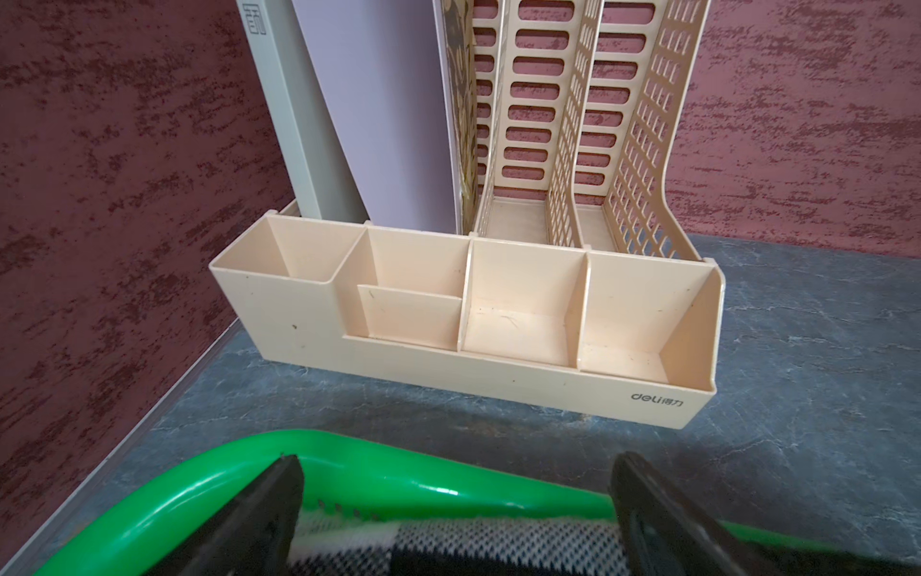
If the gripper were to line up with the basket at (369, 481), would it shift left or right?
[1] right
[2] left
2

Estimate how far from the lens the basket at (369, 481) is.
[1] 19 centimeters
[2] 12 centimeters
2

